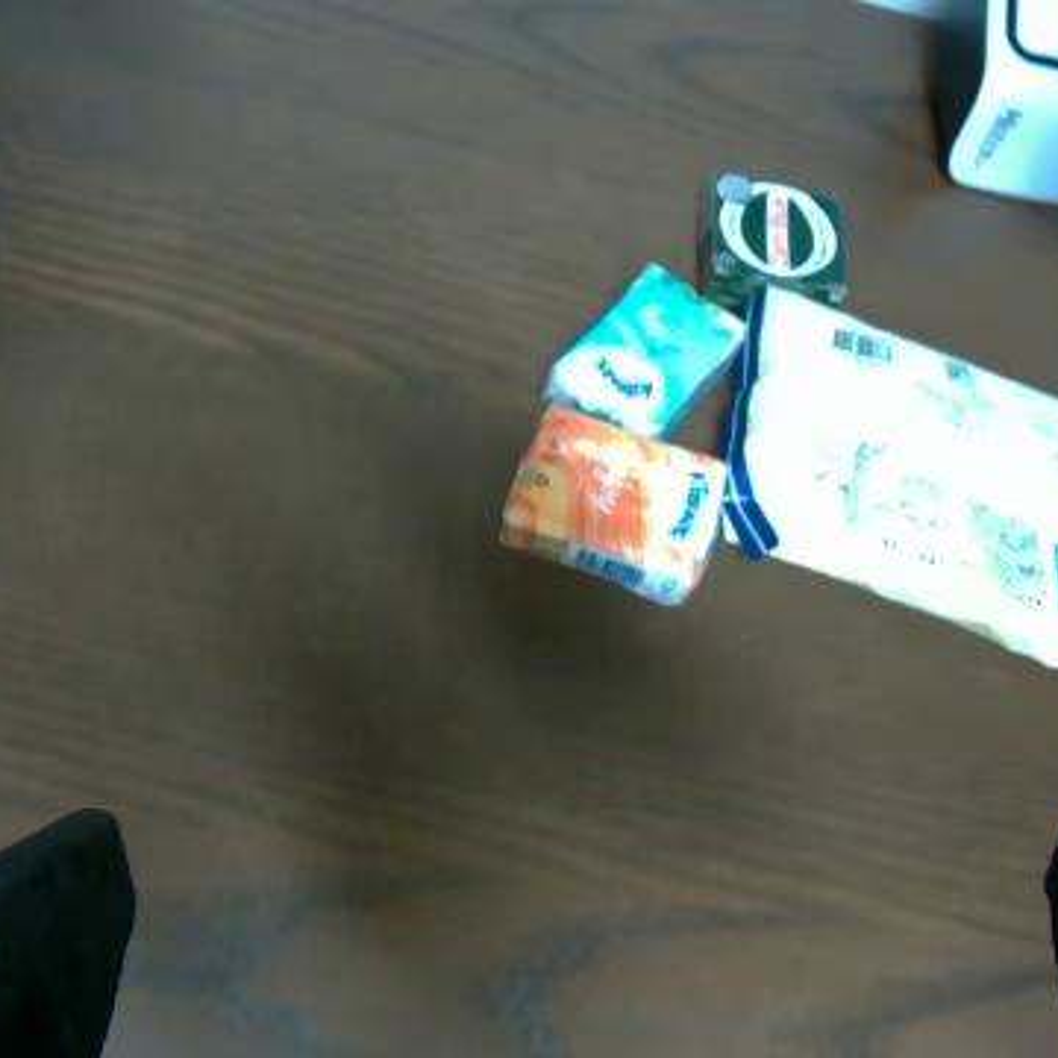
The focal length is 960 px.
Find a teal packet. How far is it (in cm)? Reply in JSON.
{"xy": [639, 368], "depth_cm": 37.0}
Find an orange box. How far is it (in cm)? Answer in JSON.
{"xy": [612, 509], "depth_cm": 34.4}
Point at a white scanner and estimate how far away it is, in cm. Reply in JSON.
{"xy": [1041, 57], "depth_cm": 46.5}
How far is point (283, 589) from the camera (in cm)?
33.6
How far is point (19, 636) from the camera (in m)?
0.312
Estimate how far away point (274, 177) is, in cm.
42.1
